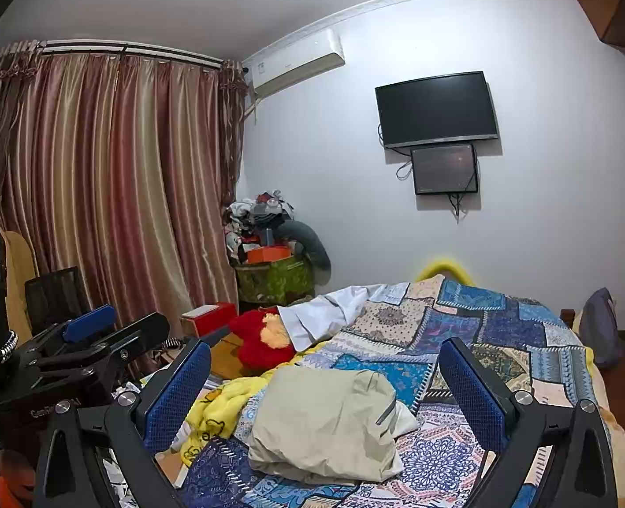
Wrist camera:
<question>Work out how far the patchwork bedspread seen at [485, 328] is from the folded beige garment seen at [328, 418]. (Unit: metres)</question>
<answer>0.55m.</answer>
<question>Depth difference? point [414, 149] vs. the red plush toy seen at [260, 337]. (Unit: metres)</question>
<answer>0.68m.</answer>
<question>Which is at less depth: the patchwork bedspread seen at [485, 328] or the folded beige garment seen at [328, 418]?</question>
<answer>The folded beige garment.</answer>
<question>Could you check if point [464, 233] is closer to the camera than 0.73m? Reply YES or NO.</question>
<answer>NO.</answer>
